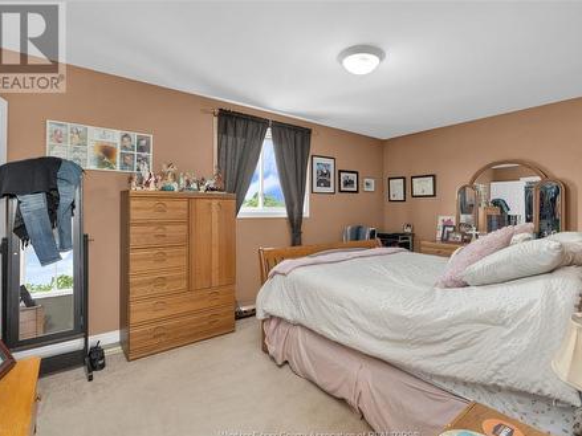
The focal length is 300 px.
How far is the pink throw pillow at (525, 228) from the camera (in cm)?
220.3
